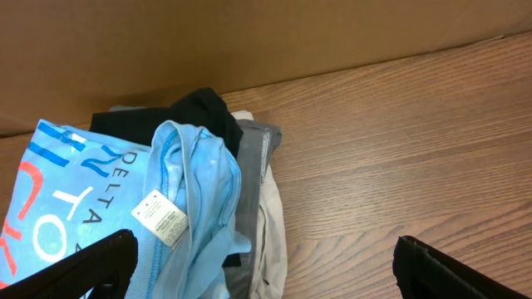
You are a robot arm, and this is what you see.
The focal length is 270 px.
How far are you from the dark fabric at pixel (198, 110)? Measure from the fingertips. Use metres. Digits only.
0.24
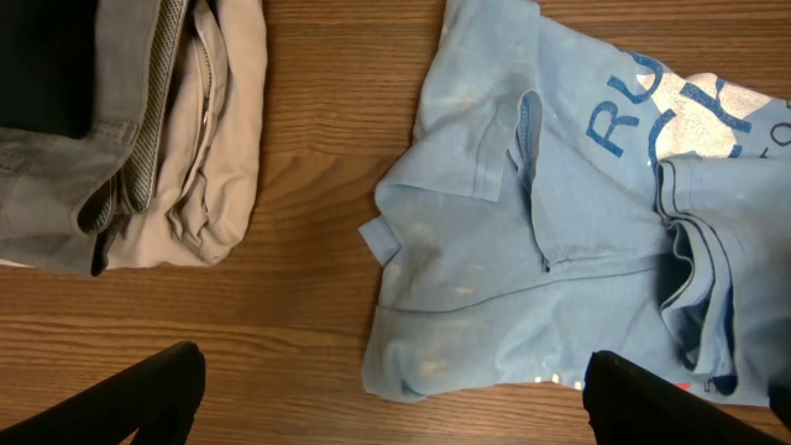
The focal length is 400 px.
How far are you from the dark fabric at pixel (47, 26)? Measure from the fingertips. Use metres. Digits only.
0.20
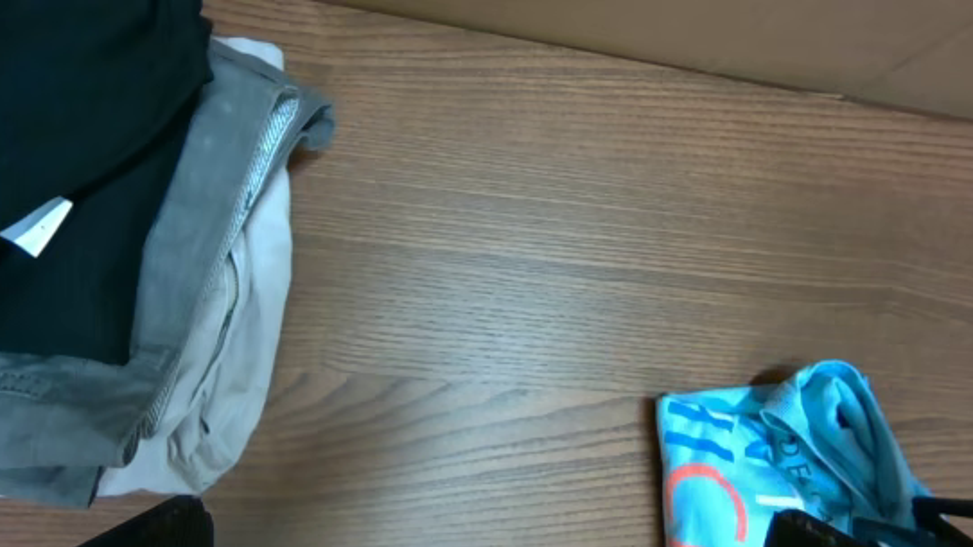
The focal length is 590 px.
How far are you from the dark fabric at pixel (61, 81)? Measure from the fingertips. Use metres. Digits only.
0.26
